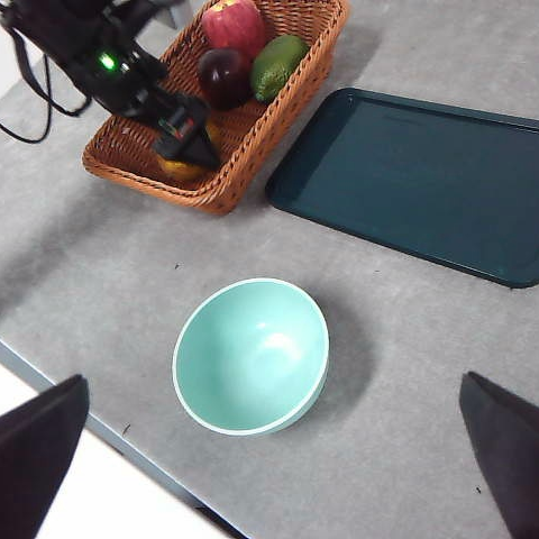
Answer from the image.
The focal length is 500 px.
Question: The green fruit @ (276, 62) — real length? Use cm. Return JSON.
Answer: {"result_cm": 7.3}

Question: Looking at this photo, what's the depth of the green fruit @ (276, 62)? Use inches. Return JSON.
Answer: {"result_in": 20.5}

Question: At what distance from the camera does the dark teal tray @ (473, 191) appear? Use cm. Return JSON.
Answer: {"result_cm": 43.6}

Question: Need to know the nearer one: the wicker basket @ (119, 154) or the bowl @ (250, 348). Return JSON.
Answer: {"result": "bowl"}

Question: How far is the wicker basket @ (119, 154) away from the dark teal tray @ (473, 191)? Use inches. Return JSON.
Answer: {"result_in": 14.5}

